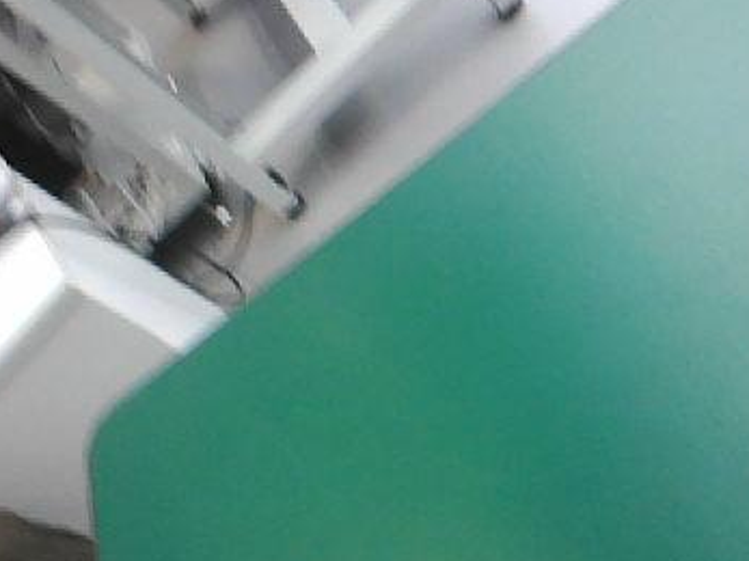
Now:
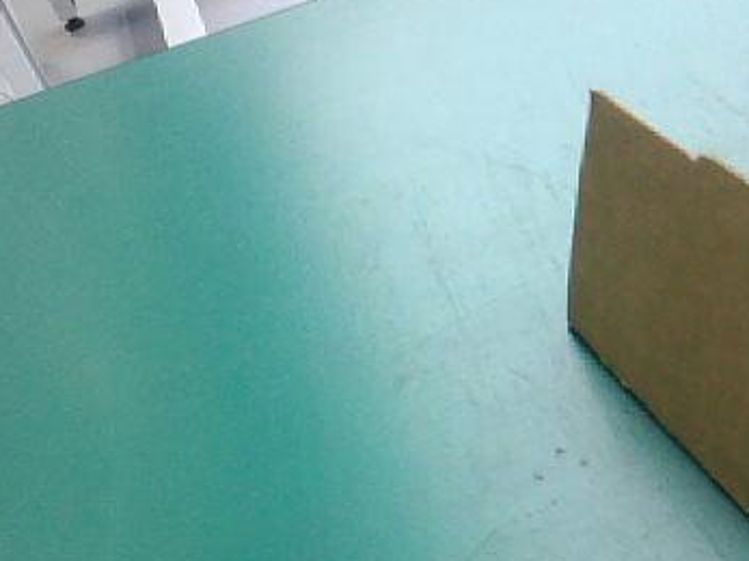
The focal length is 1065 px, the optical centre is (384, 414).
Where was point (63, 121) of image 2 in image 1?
[281, 345]
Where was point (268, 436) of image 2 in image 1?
out of view
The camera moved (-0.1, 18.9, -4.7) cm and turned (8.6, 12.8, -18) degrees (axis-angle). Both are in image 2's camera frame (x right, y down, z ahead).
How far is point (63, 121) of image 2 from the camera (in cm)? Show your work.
Same point in image 1: (281, 345)
Lens distortion: small
Without the rotation = (281, 345) rotated by (-8.6, -12.8, 18) degrees = (38, 435)
Shift in y = 435 - 121 = 314 px
Pixels from centre = 435 - 414 = 21 px
Depth = (focal length * move down - pixels from centre * move ahead) / shift = (1065 * 18.9 - 21 * (-4.7)) / 314 = (20128.5 - (-98.7)) / 314 = 20227.2 / 314 = 64.4 cm
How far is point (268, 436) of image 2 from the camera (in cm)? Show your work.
Same point in image 1: out of view, so can't triangulate
Depth by eye ~ 42.4 cm
